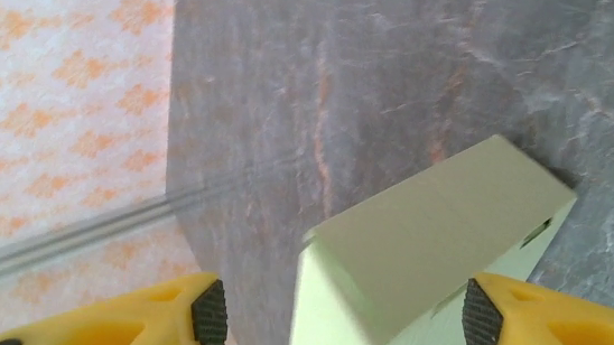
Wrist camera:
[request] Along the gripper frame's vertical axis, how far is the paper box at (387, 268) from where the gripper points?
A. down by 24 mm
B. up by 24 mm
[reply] A.
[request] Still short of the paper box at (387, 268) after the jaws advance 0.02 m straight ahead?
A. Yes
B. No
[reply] A.
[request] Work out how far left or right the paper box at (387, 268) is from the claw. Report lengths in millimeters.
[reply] right by 13 mm
